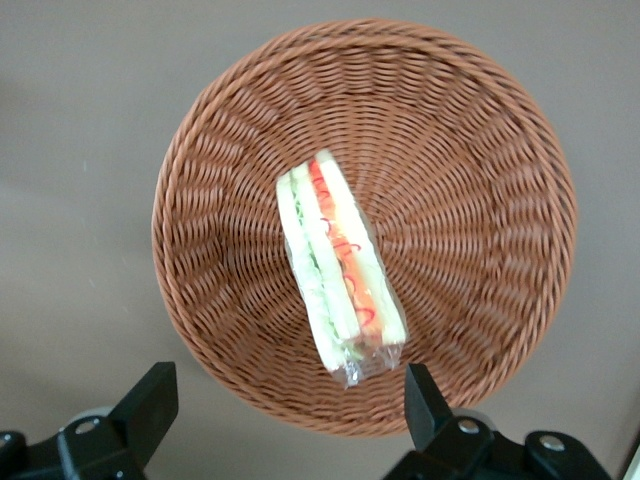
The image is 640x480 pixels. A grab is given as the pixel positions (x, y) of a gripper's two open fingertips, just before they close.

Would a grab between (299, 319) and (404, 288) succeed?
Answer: Yes

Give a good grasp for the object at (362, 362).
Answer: [[282, 320], [413, 262]]

